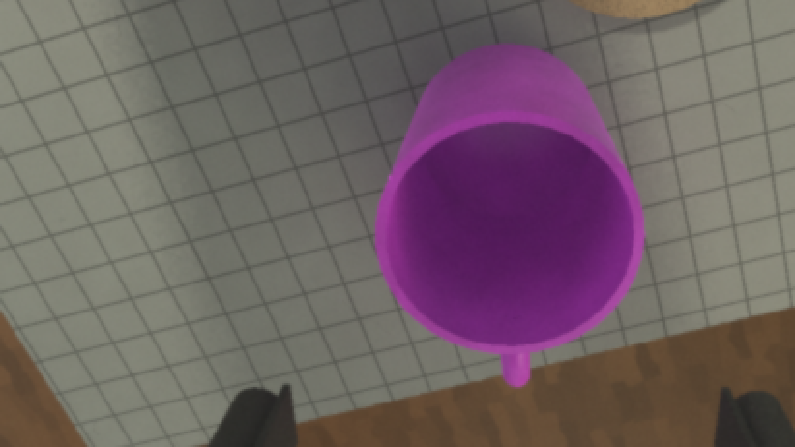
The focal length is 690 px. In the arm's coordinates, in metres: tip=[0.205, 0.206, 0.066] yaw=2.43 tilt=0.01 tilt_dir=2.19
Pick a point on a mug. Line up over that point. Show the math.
Mug: at (509, 209)
Spot straight below the gripper: (501, 167)
Error right in the picture ≈ 0.004 m
Error up in the picture ≈ -0.019 m
Picture right, in the arm's axes = (cos(yaw), sin(yaw)) = (cos(2.43), sin(2.43)) = (-0.757, 0.653)
Picture up, in the arm's axes = (-sin(yaw), cos(yaw)) = (-0.653, -0.757)
Move = error right × picture right + error up × picture up = 0.004 × (-0.757, 0.653) + (-0.019) × (-0.653, -0.757) = (0.009, 0.017) m
Target = tip + move = (0.205, 0.206) + (0.009, 0.017) = (0.214, 0.223) m
Length of the move = √(0.009² + 0.017²) = 0.019 m
Lined up before the move (within 0.02 m)? 0.019 < 0.02, so yes
